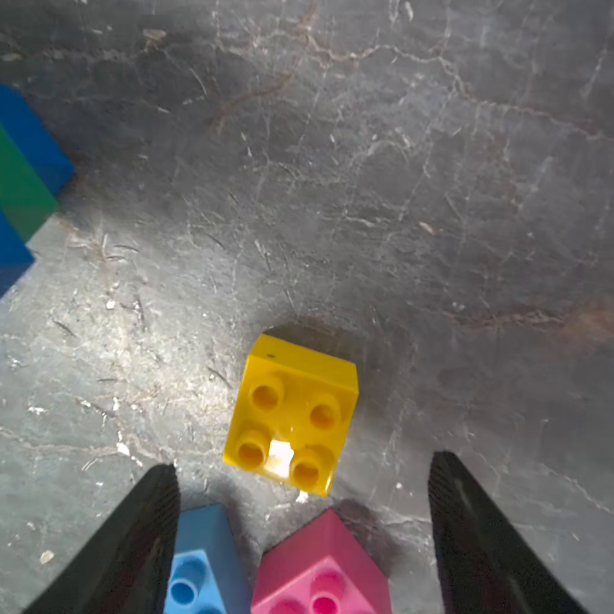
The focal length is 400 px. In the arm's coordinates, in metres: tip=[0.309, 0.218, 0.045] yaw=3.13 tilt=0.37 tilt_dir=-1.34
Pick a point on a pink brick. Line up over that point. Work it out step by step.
Pink brick: at (320, 577)
Spot straight below the gripper: (301, 464)
Offset right in the image ≈ 0.005 m
Offset up in the image ≈ -0.035 m
Image right, in the arm's axes = (cos(yaw), sin(yaw)) = (cos(3.13), sin(3.13)) = (-1.000, 0.012)
Image up, in the arm's axes = (-sin(yaw), cos(yaw)) = (-0.012, -1.000)
Move = offset right × image right + offset up × image up = 0.005 × (-1.000, 0.012) + (-0.035) × (-0.012, -1.000) = (-0.005, 0.035) m
Target = tip + move = (0.309, 0.218) + (-0.005, 0.035) = (0.304, 0.253) m
Distance to move = √((-0.005)² + 0.035²) = 0.035 m
Lined up already (within 0.02 m)? 0.035 ≥ 0.02, so no
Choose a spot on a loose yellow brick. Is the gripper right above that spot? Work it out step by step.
Loose yellow brick: at (292, 412)
Spot straight below the gripper: (301, 464)
Offset right in the image ≈ -0.003 m
Offset up in the image ≈ 0.013 m
Image right, in the arm's axes = (cos(yaw), sin(yaw)) = (cos(3.13), sin(3.13)) = (-1.000, 0.012)
Image up, in the arm's axes = (-sin(yaw), cos(yaw)) = (-0.012, -1.000)
Move = offset right × image right + offset up × image up = -0.003 × (-1.000, 0.012) + 0.013 × (-0.012, -1.000) = (0.003, -0.013) m
Target = tip + move = (0.309, 0.218) + (0.003, -0.013) = (0.312, 0.205) m
Distance to move = √(0.003² + (-0.013)²) = 0.013 m
Lined up (within 0.02 m)? 0.013 < 0.02, so yes
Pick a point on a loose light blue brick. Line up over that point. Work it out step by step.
Loose light blue brick: at (204, 571)
Spot straight below the gripper: (301, 464)
Offset right in the image ≈ -0.031 m
Offset up in the image ≈ -0.038 m
Image right, in the arm's axes = (cos(yaw), sin(yaw)) = (cos(3.13), sin(3.13)) = (-1.000, 0.012)
Image up, in the arm's axes = (-sin(yaw), cos(yaw)) = (-0.012, -1.000)
Move = offset right × image right + offset up × image up = -0.031 × (-1.000, 0.012) + (-0.038) × (-0.012, -1.000) = (0.031, 0.038) m
Target = tip + move = (0.309, 0.218) + (0.031, 0.038) = (0.340, 0.256) m
Distance to move = √(0.031² + 0.038²) = 0.049 m
Lined up already (within 0.02 m)? 0.049 ≥ 0.02, so no
